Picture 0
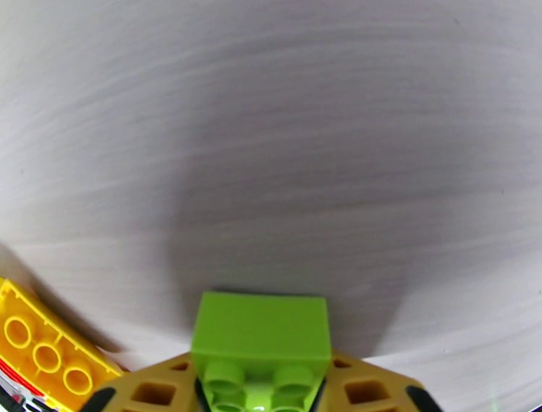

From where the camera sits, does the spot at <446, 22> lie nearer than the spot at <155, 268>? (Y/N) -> Y
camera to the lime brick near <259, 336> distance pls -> That's 0.066m.
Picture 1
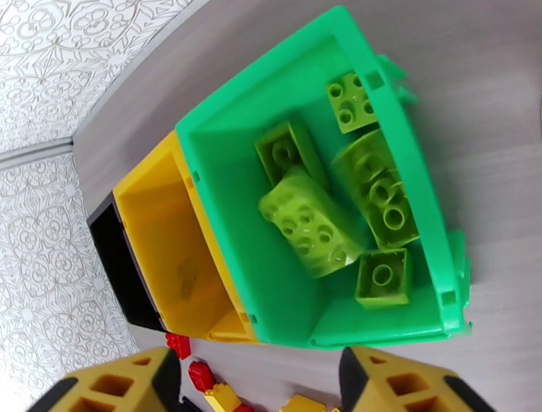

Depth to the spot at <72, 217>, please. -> Close to 0.581m.
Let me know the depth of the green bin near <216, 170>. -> Approximately 0.175m.
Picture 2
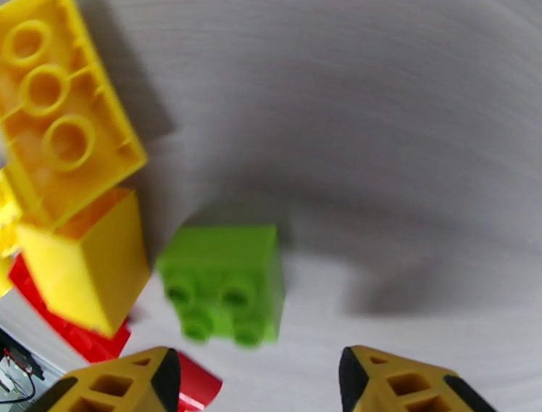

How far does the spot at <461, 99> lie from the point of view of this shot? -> Somewhere near 0.062m.
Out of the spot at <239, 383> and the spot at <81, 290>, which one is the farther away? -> It would be the spot at <239, 383>.
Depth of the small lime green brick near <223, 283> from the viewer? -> Depth: 0.073m.
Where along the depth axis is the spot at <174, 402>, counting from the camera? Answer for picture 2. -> The depth is 0.080m.
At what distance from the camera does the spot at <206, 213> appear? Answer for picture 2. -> Somewhere near 0.091m.
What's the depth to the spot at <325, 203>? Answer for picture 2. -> The camera is 0.083m from the spot at <325, 203>.
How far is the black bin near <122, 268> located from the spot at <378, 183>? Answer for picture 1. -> Estimated: 0.313m.
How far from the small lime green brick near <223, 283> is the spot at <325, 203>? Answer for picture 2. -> I get 0.035m.
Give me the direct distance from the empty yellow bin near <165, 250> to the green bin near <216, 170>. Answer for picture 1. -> Approximately 0.127m.
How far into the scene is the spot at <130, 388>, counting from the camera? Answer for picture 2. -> Roughly 0.063m from the viewpoint.
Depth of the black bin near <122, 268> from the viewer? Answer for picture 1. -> Its depth is about 0.337m.
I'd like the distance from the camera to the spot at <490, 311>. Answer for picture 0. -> It's about 0.074m away.
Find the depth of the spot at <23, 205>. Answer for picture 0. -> Close to 0.071m.
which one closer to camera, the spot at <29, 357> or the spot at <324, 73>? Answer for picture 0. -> The spot at <324, 73>, it seems.
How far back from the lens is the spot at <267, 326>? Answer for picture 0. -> Depth: 0.068m.
